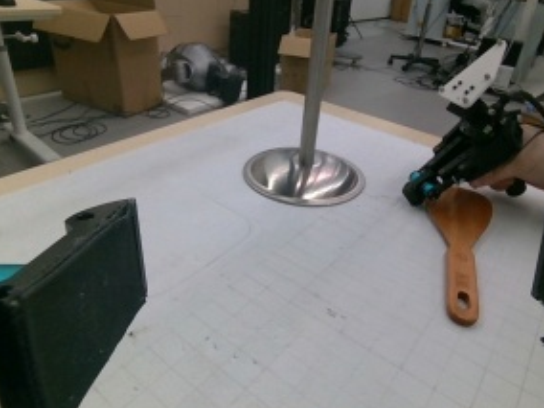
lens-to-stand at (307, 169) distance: 503 mm
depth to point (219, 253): 377 mm
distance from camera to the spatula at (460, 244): 397 mm
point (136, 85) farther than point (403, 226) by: 1854 mm
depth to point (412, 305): 335 mm
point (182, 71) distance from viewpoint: 2579 mm
